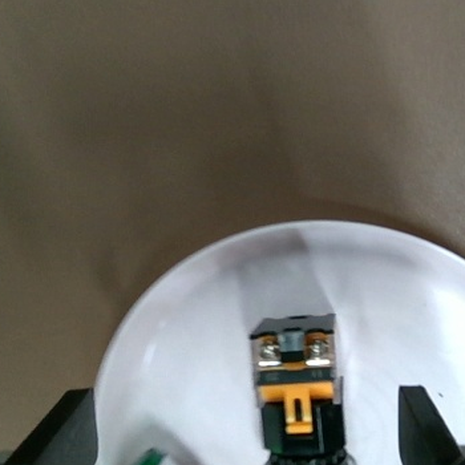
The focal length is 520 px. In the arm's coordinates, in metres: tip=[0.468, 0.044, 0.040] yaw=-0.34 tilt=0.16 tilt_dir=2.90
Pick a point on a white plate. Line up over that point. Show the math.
White plate: at (424, 319)
Going straight down, the gripper lands at: (252, 384)
Gap right in the picture ≈ 0.059 m
Gap up in the picture ≈ 0.013 m
Picture right, in the arm's axes = (cos(yaw), sin(yaw)) = (cos(-0.34), sin(-0.34)) = (0.943, -0.333)
Picture up, in the arm's axes = (-sin(yaw), cos(yaw)) = (0.333, 0.943)
Move = gap right * picture right + gap up * picture up = 0.059 * (0.943, -0.333) + 0.013 * (0.333, 0.943) = (0.060, -0.007) m
Target = tip + move = (0.468, 0.044) + (0.060, -0.007) = (0.528, 0.037) m
Distance to move = sqrt(0.060^2 + (-0.007)^2) = 0.060 m
Lined up already (within 0.02 m)? 0.060 >= 0.02, so no
